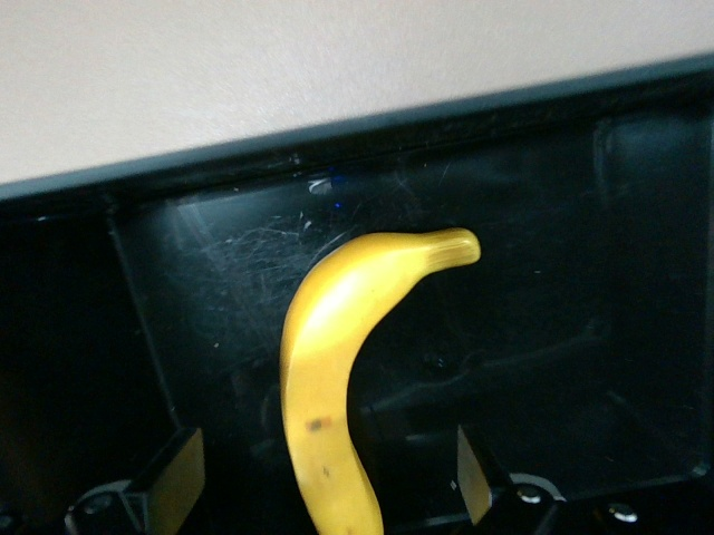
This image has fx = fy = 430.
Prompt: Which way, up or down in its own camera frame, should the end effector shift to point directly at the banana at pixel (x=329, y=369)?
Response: up

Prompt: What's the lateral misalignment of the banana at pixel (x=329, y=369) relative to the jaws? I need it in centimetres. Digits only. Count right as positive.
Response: -0.3

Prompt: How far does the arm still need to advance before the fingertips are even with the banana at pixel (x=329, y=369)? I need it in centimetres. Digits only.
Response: 2.9

